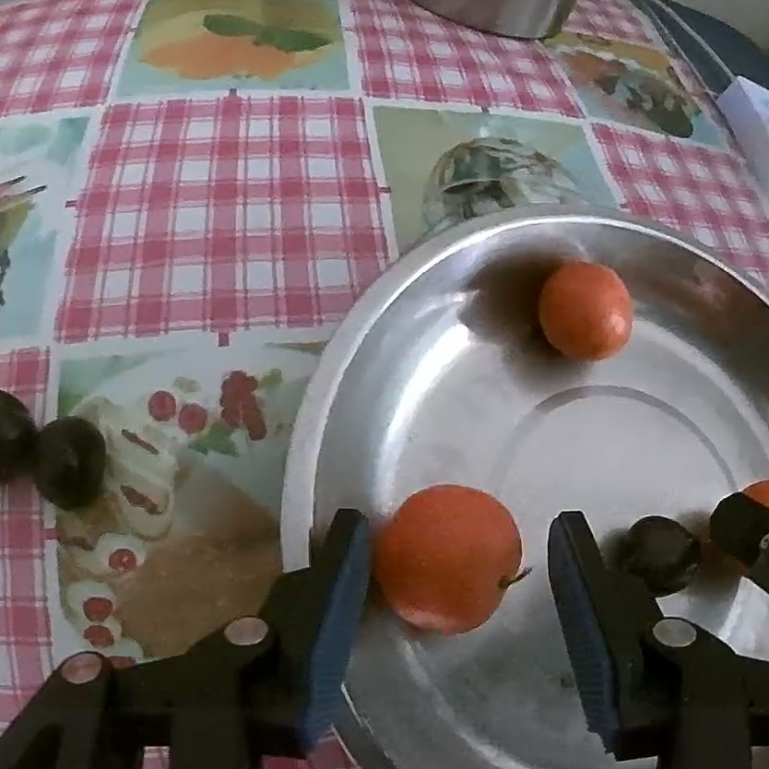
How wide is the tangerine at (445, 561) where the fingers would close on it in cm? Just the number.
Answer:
3.3
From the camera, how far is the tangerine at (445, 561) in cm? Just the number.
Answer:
12.6
